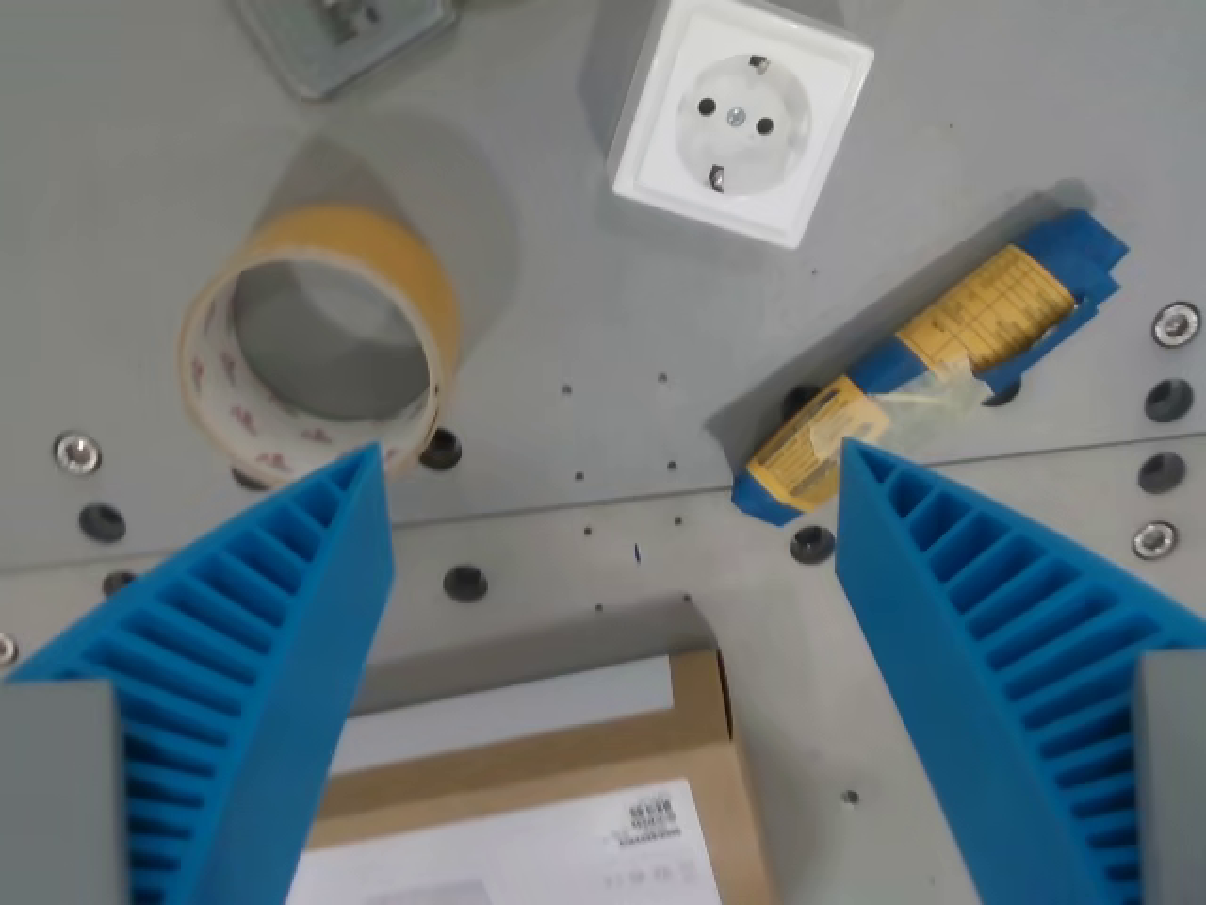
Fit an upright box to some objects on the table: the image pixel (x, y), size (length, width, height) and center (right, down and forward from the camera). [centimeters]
1. blue yellow tool: [1037, 291]; [15.0, 3.6, 3.5]; [11.1, -2.8, 40.5] cm
2. yellow tape roll: [268, 440]; [8.7, 8.4, 5.3]; [-9.3, -3.7, 38.9] cm

